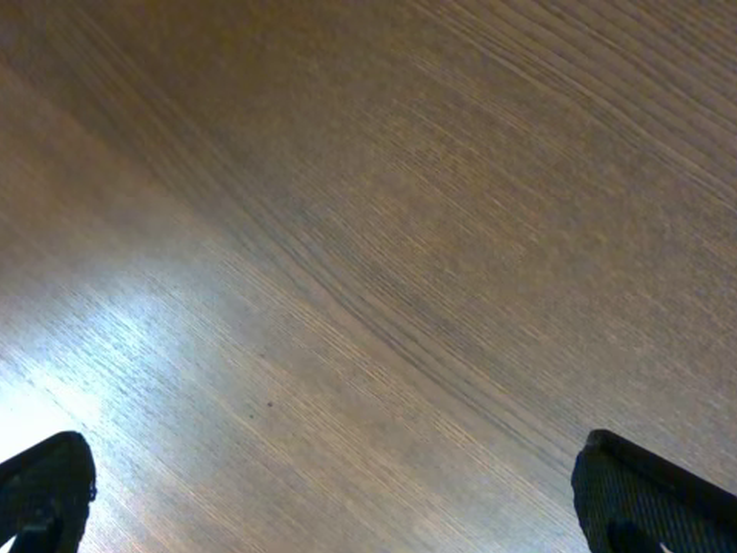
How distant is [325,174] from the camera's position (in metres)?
0.296

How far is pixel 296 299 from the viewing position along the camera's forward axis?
311 millimetres

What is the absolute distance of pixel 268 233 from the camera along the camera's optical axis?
0.310 m

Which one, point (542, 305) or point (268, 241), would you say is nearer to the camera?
point (542, 305)

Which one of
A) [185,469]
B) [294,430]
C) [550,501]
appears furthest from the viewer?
[185,469]

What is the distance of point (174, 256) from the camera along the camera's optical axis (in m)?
0.328

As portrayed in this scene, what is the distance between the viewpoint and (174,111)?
1.030 ft

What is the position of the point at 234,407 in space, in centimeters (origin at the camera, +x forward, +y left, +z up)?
(33.3, 9.1, -8.8)

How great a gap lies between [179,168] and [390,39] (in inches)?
6.05

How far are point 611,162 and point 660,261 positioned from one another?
56mm

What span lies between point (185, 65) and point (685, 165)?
11.32 inches

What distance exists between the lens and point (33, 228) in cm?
35.3

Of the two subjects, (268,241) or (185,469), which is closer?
(268,241)

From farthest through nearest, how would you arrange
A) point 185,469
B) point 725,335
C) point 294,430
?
point 185,469, point 294,430, point 725,335

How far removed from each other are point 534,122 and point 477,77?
38 millimetres

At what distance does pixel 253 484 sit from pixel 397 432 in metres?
0.112

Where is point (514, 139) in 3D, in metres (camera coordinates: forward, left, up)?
(0.269, -0.077, 0.073)

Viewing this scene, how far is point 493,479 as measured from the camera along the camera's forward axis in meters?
0.297

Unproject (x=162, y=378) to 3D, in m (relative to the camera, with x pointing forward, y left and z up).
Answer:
(0.344, 0.145, -0.072)

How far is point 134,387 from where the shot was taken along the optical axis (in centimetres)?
35.1

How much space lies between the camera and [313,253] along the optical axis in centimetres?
30.5

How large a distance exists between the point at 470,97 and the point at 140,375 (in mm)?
284

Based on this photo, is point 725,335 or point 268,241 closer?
point 725,335
